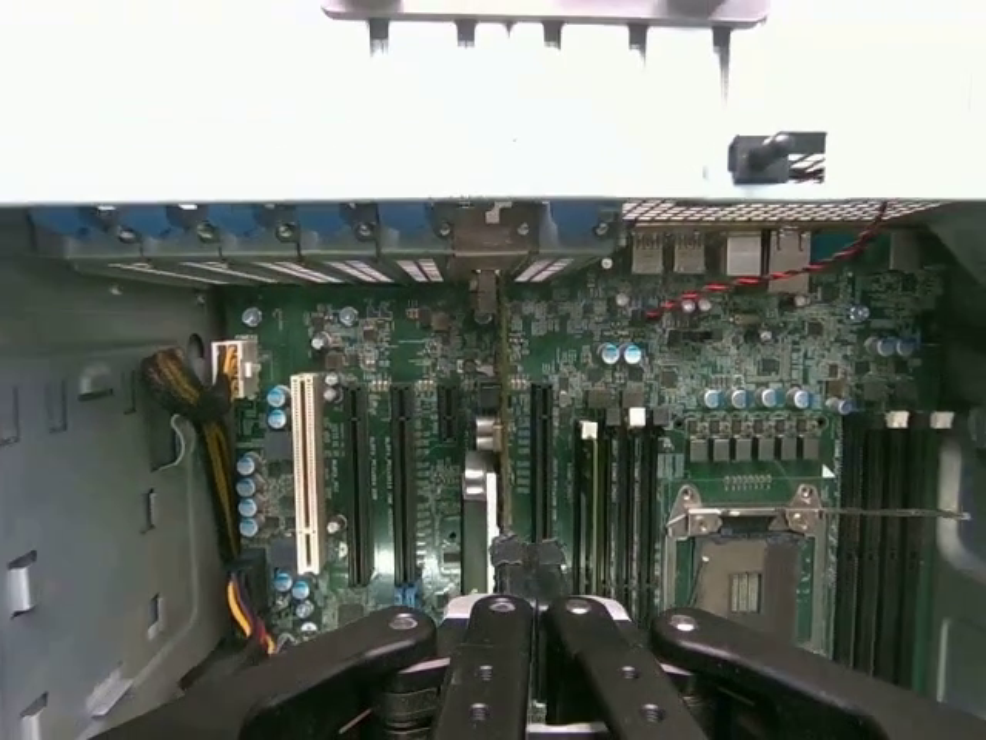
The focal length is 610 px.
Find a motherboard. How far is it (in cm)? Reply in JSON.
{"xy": [546, 435], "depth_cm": 26.8}
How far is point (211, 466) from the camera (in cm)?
25.3
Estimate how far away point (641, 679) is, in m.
0.085
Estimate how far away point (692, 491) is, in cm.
27.5
